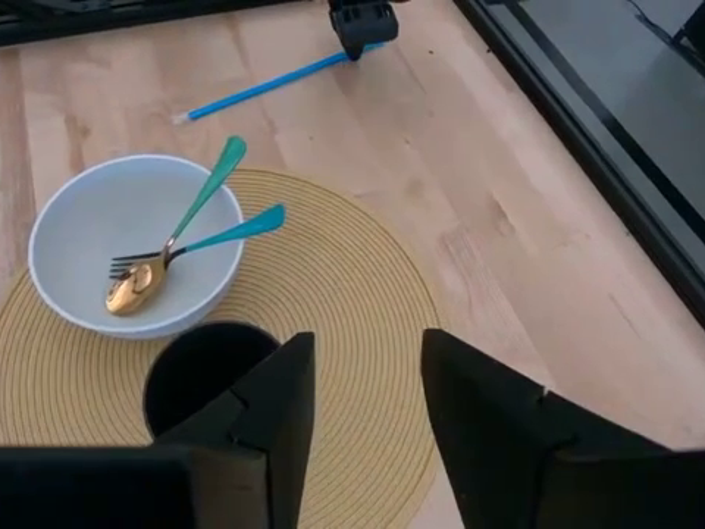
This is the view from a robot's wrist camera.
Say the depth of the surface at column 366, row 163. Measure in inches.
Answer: About 19.0 in
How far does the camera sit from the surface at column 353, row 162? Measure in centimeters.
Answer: About 48.3 cm
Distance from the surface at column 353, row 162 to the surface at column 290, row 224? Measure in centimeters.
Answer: About 10.0 cm
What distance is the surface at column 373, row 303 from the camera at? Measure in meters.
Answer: About 0.407 m
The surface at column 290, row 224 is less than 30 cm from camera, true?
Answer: No
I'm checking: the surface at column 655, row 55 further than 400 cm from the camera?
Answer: No
